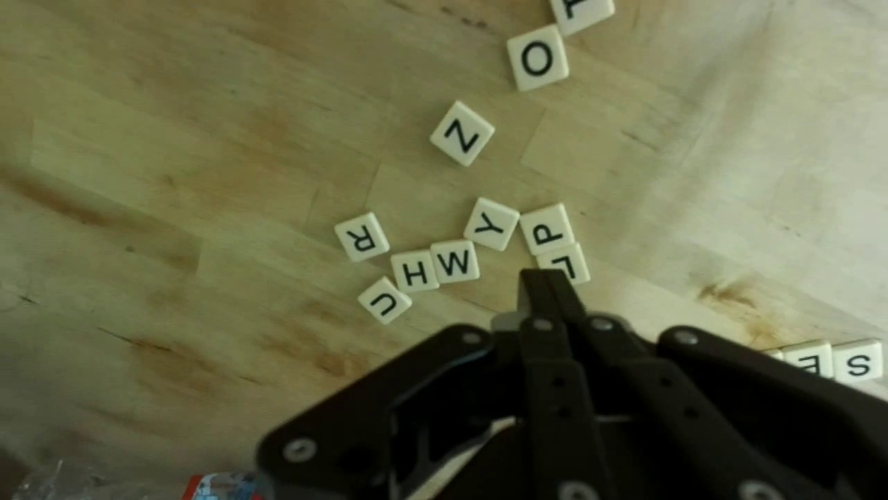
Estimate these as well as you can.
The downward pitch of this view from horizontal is 63 degrees.
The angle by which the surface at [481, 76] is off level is 0 degrees.
